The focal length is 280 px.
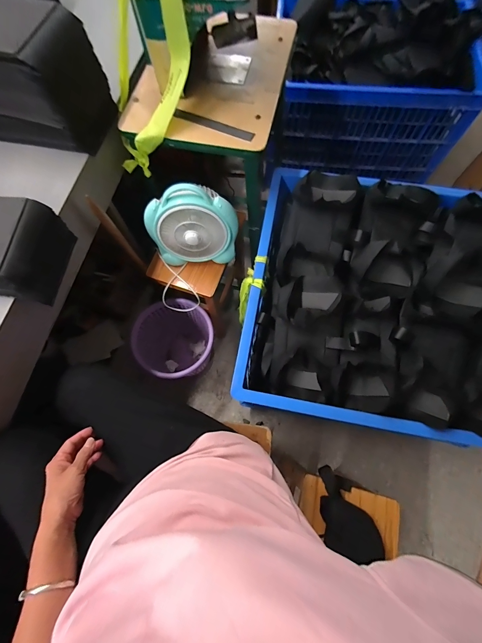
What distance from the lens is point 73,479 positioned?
1.468 feet

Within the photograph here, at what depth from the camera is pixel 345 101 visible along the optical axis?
1072 millimetres

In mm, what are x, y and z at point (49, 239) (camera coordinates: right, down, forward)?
(-357, -153, 527)

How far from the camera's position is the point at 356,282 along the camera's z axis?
2.069 ft

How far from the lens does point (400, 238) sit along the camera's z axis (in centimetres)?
64.3

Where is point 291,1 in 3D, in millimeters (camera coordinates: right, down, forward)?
(219, -1383, 1219)

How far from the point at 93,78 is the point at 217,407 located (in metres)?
1.033

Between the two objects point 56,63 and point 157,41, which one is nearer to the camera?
point 56,63

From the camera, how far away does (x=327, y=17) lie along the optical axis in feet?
3.822

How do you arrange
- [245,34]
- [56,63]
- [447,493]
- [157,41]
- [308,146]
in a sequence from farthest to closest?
[308,146] → [447,493] → [245,34] → [157,41] → [56,63]

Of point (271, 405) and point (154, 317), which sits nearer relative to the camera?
point (271, 405)

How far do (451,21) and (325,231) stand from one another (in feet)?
3.332

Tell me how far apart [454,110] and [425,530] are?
5.093 feet

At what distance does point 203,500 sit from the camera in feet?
1.138

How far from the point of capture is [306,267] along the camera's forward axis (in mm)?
703

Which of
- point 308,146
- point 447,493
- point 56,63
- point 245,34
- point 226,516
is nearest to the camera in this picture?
point 226,516

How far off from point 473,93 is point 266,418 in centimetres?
139.0

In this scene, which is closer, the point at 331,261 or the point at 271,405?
the point at 271,405

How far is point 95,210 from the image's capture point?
65.1cm

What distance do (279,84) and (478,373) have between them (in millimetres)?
759

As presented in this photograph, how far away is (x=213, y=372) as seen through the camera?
3.835 feet

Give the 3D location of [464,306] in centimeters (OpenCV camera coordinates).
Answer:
(44.0, -2.9, 55.4)

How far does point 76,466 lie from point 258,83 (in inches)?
35.09
